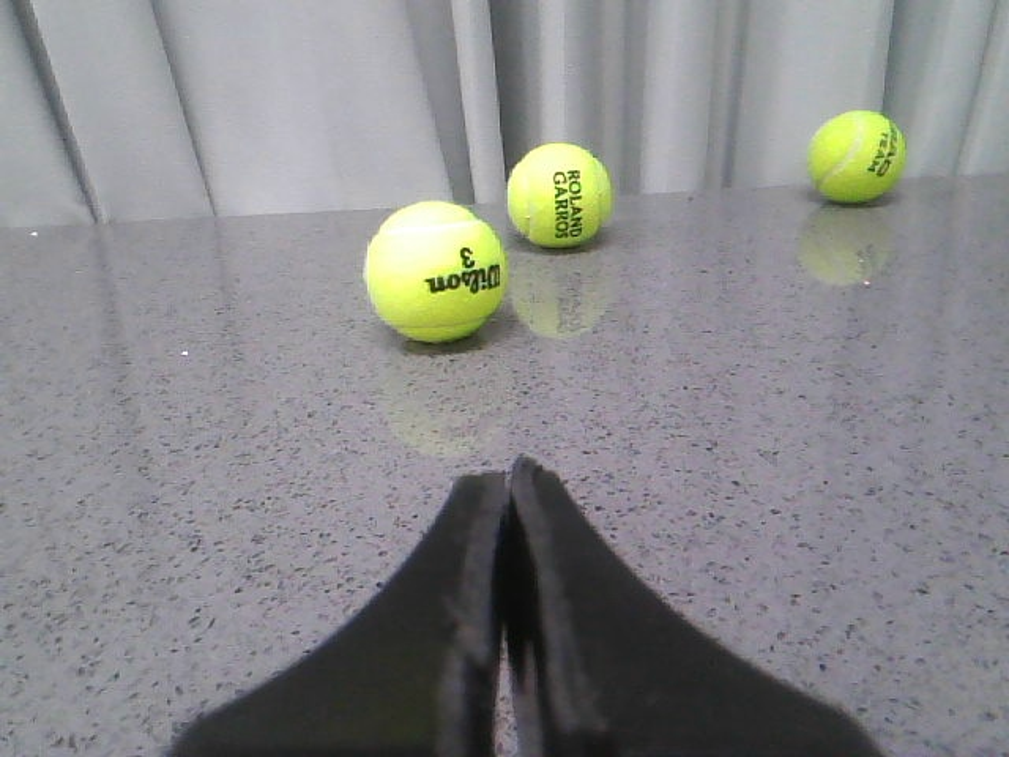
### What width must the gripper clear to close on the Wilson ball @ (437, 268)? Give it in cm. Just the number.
6.7

